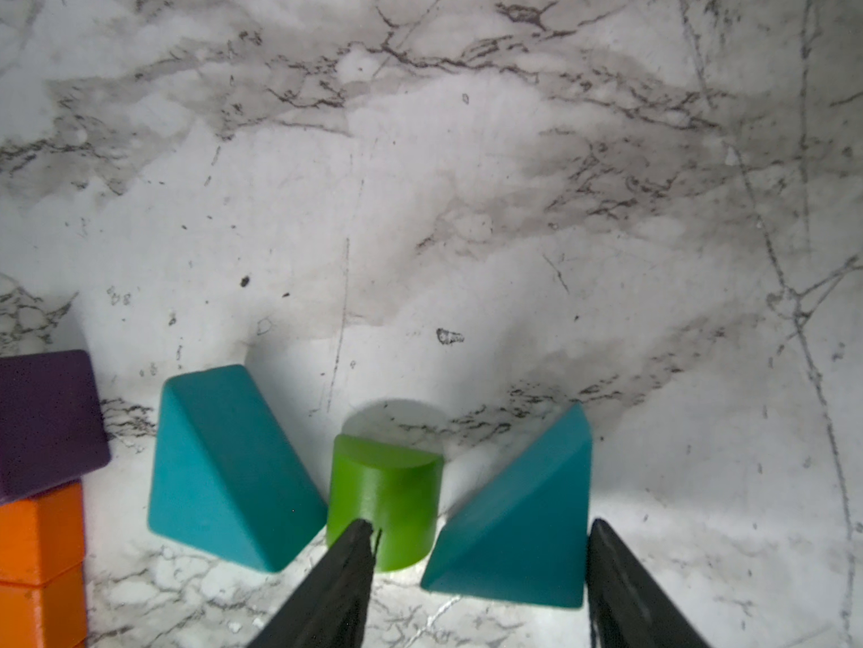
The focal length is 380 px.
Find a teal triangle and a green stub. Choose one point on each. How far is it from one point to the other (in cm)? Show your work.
Teal triangle: at (235, 499), depth: about 10.3 cm
Green stub: at (386, 480), depth: about 10.8 cm
Gap in the image plane: about 4.0 cm
Depth gap = 10.8 - 10.3 = 0.5 cm
Total distance = sqrt(gap in the image plane^2 + depth gap^2) = sqrt(4.0^2 + 0.5^2) = 4.0 cm
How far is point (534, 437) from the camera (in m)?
0.118
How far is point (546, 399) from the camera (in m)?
0.117
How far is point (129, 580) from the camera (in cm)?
14.3
